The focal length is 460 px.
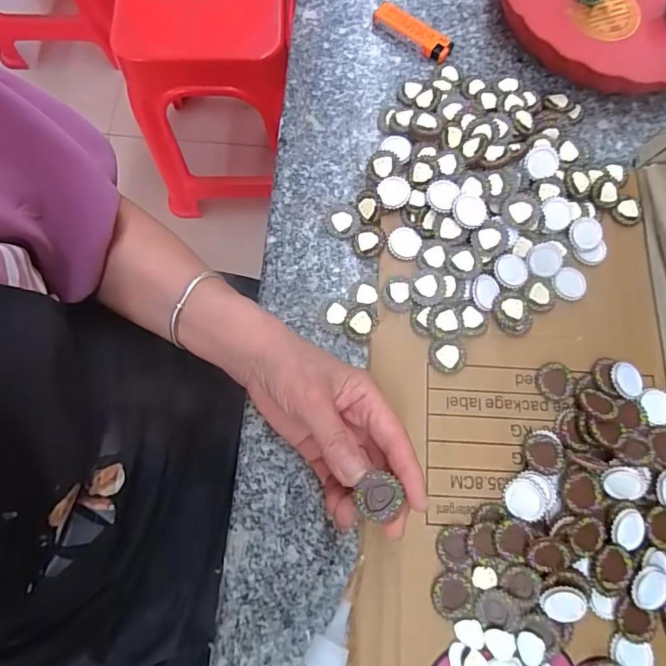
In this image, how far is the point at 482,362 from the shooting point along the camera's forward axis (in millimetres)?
349

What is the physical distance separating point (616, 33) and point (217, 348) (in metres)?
0.477

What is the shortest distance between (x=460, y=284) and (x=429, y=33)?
24.6cm

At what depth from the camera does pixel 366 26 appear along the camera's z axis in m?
0.415

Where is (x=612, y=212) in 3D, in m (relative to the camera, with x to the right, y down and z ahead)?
(0.238, -0.104, 0.369)

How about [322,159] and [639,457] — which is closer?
[639,457]

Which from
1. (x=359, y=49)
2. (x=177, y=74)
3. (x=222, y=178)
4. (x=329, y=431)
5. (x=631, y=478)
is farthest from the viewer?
(x=222, y=178)

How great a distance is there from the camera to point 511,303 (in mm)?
343

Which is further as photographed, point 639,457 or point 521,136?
point 521,136

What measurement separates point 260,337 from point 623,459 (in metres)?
0.264

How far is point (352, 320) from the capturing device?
354 millimetres

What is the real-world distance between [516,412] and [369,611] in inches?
6.70

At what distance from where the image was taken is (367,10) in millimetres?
418

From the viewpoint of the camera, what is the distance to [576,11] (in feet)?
1.375

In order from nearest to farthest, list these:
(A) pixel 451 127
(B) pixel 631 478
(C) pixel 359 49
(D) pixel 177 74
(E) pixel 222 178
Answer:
(B) pixel 631 478, (A) pixel 451 127, (C) pixel 359 49, (D) pixel 177 74, (E) pixel 222 178

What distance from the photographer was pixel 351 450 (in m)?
0.277

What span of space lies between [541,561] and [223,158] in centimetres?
118.5

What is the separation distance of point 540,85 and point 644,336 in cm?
24.7

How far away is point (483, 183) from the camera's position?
0.348m

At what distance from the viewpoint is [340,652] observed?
198mm

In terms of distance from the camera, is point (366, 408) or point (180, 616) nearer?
point (366, 408)

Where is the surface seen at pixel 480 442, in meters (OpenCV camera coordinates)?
(0.109, 0.079, 0.342)

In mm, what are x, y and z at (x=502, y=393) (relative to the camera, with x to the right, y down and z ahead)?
(129, 44, 347)
